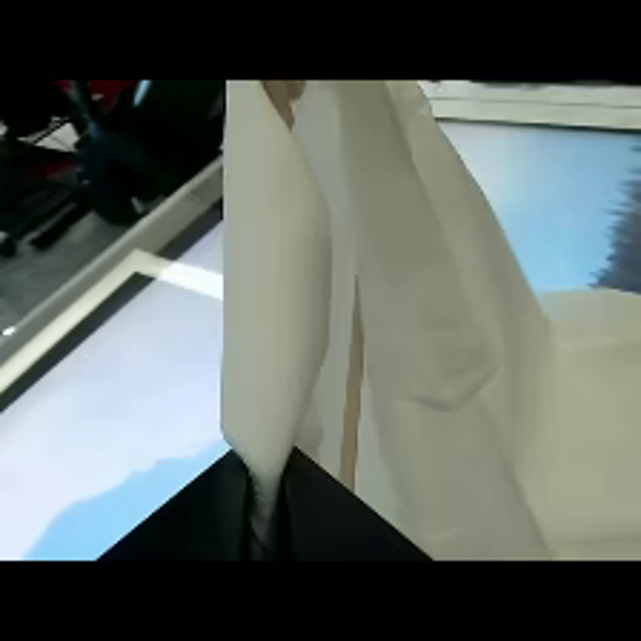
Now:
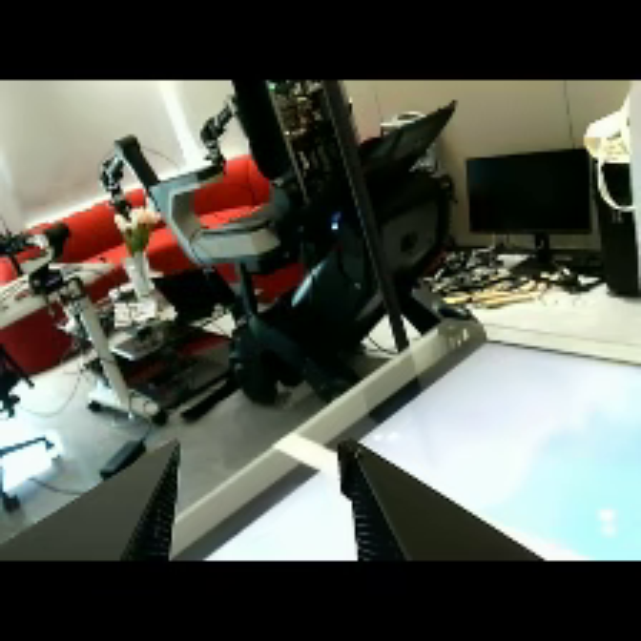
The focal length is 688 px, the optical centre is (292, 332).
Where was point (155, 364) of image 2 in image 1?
out of view
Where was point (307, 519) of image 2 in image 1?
[133, 332]
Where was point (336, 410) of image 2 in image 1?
[166, 205]
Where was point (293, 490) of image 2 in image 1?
[117, 301]
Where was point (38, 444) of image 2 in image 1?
out of view
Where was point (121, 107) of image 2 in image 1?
out of view
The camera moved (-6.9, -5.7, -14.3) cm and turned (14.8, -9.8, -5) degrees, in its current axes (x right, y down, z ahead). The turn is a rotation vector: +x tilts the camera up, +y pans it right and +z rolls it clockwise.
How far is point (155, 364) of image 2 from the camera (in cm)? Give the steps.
Match in image 1: out of view, so can't triangulate
Depth by eye ≈ 353.3 cm
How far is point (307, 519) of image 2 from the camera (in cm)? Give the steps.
Match in image 1: (133, 332)
Lens distortion: small
Corrected for the turn = (133, 332) rotated by (-14.8, 9.8, 5) degrees = (244, 503)
Parallax in x = 244 − 307 = -63 px
Pixels from centre = 244 − 292 = -48 px
Depth = (focal length × move right − pixels from centre × move ahead) ÷ parallax = (688 × (-6.9) − (-48) × (-14.3)) ÷ (-63) = (-4747.2 − 686.4) ÷ (-63) = -5433.6 ÷ (-63) = 86.2 cm
